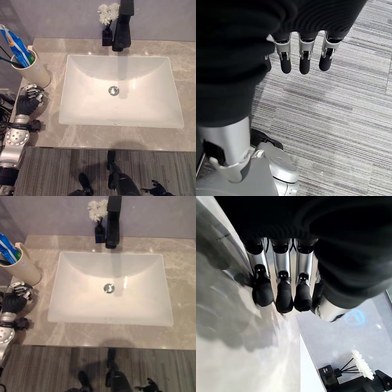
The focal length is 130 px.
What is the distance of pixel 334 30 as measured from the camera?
0.297 ft

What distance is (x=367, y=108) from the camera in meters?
0.574

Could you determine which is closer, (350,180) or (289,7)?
(289,7)

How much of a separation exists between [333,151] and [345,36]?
538mm

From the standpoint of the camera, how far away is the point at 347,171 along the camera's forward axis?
1.681 ft

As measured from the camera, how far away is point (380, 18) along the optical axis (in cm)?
68.4

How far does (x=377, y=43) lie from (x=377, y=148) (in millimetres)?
482

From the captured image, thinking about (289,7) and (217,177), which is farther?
(217,177)

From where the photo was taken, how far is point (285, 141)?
0.543m

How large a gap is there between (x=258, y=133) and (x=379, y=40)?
70.7cm

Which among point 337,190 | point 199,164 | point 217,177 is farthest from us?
point 337,190

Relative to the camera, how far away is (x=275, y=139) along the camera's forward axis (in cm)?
54.7

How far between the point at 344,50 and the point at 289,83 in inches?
12.08

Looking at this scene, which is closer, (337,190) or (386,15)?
(337,190)

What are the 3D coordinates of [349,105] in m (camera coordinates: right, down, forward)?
(0.239, 0.033, 0.578)

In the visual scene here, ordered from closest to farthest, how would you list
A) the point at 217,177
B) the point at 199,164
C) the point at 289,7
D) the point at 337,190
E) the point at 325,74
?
the point at 289,7 → the point at 217,177 → the point at 199,164 → the point at 337,190 → the point at 325,74

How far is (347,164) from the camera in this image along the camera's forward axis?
51.9 cm

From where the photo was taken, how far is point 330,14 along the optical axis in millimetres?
70

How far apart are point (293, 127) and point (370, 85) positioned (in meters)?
0.395

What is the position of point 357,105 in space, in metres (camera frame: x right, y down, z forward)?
(0.274, 0.033, 0.578)

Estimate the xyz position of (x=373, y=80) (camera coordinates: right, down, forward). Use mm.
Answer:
(356, -81, 606)

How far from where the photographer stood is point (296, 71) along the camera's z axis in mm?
621

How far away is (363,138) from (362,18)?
587 millimetres
